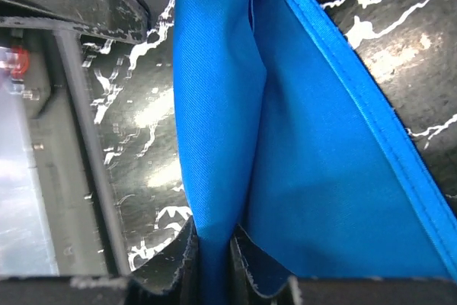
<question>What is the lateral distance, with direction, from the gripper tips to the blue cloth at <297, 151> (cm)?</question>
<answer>3.4 cm to the right</answer>
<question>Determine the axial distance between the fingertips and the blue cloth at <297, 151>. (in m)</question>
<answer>0.007 m</answer>
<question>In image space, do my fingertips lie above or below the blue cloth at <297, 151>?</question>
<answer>below</answer>
